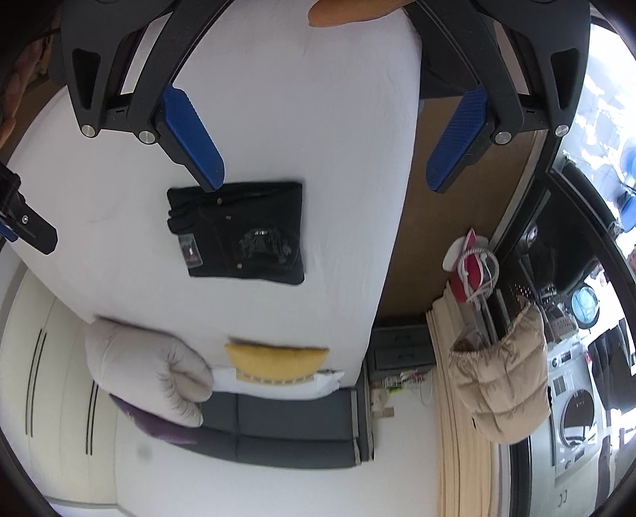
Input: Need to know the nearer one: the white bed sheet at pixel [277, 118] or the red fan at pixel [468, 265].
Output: the white bed sheet
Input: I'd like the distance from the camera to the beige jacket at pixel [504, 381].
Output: 0.753 m
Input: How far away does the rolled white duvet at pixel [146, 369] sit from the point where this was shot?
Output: 0.763 m
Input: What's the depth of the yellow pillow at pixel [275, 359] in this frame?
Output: 0.940 m
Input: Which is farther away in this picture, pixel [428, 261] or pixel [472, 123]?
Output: pixel [428, 261]
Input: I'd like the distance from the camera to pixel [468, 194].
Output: 1.032 m
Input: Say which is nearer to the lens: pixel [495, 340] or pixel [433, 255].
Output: pixel [495, 340]
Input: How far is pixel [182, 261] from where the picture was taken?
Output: 0.535 m
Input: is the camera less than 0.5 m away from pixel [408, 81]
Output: yep
